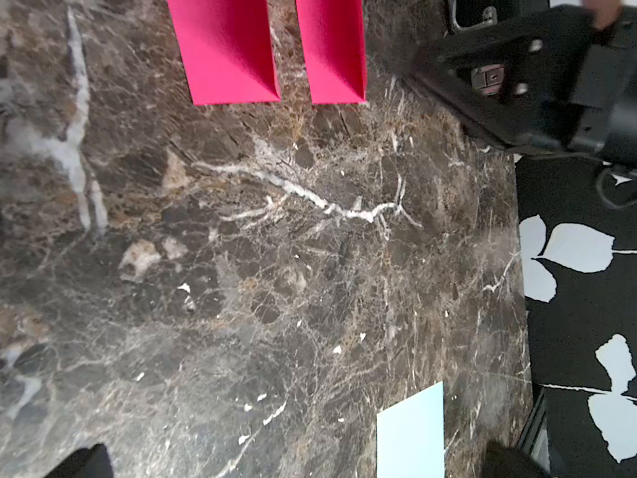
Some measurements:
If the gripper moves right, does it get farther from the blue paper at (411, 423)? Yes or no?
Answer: No.
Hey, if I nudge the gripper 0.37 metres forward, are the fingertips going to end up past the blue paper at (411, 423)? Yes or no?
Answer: Yes.
